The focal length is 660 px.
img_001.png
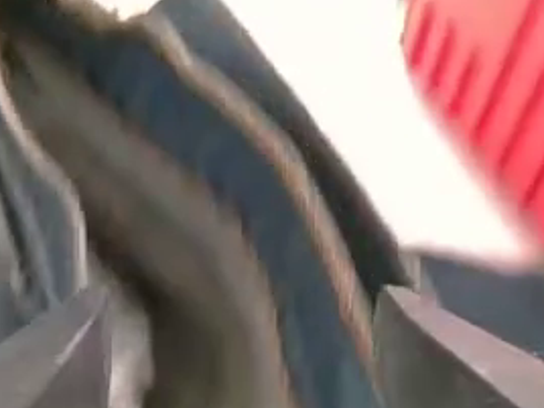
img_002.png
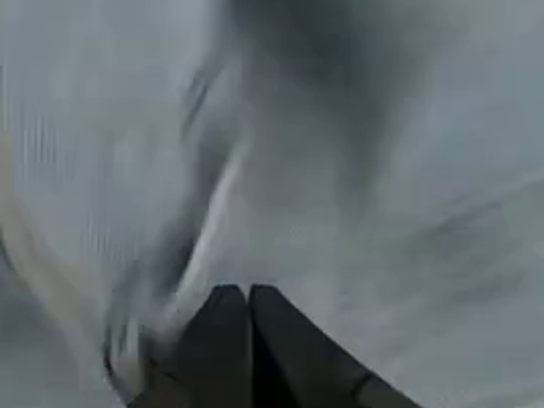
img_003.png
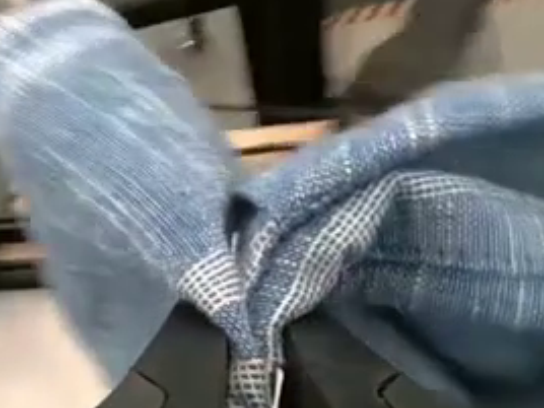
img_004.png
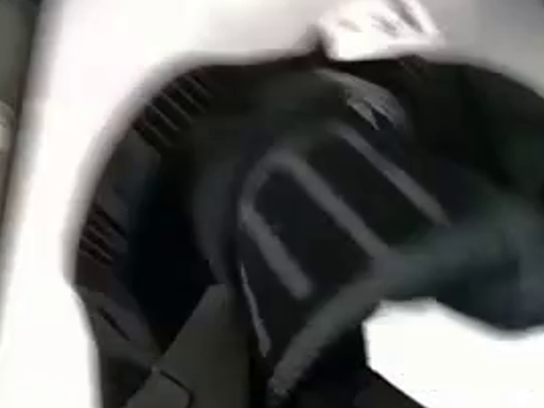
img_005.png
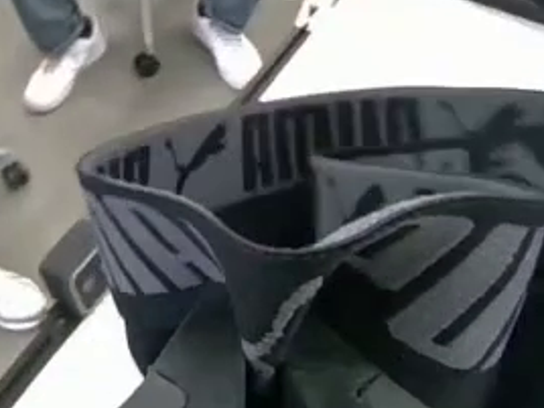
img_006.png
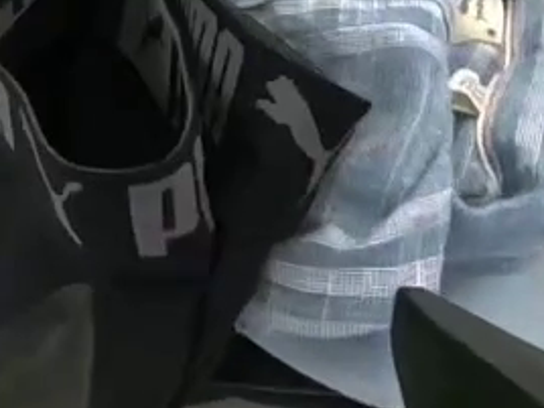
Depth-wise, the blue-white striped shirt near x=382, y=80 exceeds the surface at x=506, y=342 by 4 inches.
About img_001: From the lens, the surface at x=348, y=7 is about 25 inches away.
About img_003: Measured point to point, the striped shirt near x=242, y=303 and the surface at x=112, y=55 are 2 inches apart.
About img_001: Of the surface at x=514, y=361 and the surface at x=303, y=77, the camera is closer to the surface at x=514, y=361.
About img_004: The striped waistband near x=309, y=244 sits 4 inches from the camera.
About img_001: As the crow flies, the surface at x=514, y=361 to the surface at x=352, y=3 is 24 inches.
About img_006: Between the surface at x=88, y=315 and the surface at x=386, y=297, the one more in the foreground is the surface at x=88, y=315.
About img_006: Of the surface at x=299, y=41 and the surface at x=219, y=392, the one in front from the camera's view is the surface at x=299, y=41.
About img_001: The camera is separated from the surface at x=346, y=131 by 20 inches.
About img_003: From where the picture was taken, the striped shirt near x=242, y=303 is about 4 inches away.
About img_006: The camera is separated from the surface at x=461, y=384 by 3 inches.
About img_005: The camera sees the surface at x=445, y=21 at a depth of 24 inches.
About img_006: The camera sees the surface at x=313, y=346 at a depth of 9 inches.
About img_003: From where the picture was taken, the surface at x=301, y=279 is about 4 inches away.
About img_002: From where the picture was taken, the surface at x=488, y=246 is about 6 inches away.
